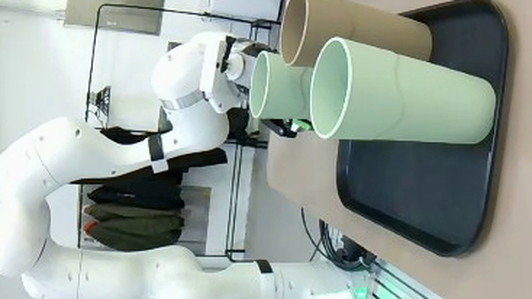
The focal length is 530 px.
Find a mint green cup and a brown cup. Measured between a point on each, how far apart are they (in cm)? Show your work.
Mint green cup: pixel (371, 93), depth ≈ 40.9 cm
Brown cup: pixel (316, 18), depth ≈ 50.8 cm
Gap in the image plane ≈ 10.8 cm
Depth gap = 50.8 − 40.9 = 9.9 cm
Straight-line distance = √(gap in the image plane² + depth gap²) = √(10.8² + 9.9²) = 14.7 cm
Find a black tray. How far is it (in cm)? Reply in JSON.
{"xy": [426, 192], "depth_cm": 57.7}
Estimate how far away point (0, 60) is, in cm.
355.7
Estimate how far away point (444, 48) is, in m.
0.55
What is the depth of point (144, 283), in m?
0.94
